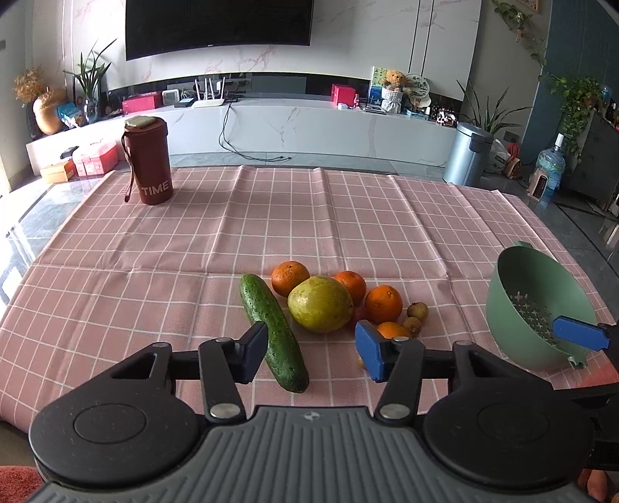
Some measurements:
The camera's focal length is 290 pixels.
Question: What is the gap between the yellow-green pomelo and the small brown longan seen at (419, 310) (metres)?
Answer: 0.08

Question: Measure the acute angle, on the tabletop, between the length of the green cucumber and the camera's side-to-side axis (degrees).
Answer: 65

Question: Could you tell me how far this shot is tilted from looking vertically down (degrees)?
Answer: 49

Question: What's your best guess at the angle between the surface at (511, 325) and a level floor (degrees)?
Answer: 78

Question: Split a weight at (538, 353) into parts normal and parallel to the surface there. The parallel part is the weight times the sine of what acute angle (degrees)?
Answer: 78

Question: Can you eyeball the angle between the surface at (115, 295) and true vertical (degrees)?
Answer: 90

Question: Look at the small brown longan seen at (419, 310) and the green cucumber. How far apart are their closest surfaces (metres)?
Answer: 0.14

